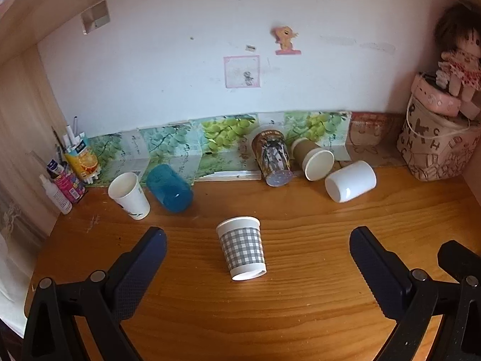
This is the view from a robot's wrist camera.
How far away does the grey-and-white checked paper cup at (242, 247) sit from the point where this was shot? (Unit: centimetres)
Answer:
30.5 cm
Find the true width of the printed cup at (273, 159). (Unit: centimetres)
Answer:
6.6 cm
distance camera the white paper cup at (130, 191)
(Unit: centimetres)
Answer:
40.3 cm
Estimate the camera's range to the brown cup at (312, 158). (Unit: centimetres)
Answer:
43.0 cm
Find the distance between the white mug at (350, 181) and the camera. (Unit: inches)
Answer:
15.3 in
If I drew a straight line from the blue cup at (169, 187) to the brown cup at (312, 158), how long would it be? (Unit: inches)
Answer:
11.5 in
